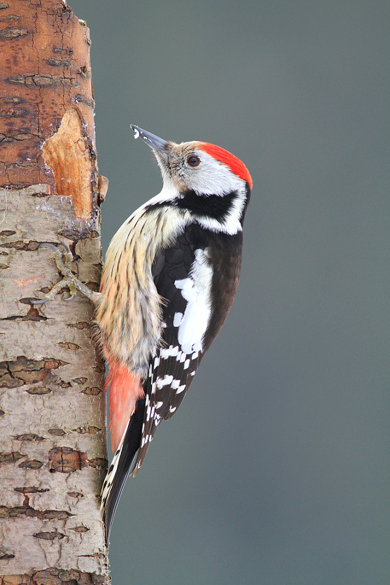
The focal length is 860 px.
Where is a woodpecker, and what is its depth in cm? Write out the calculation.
Location: (165, 294)
Edges: (106, 537), (207, 144)
Size in pixels = sqrt((207 - 106)^2 + (537 - 144)^2) = 406 px
Actual size ≈ 18.5 cm
Depth = focal length * actual size / size in pixels = 860 * 18.5 / 406 = 39.2 cm
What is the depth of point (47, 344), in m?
0.34
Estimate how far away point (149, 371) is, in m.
0.39
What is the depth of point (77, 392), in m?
0.35
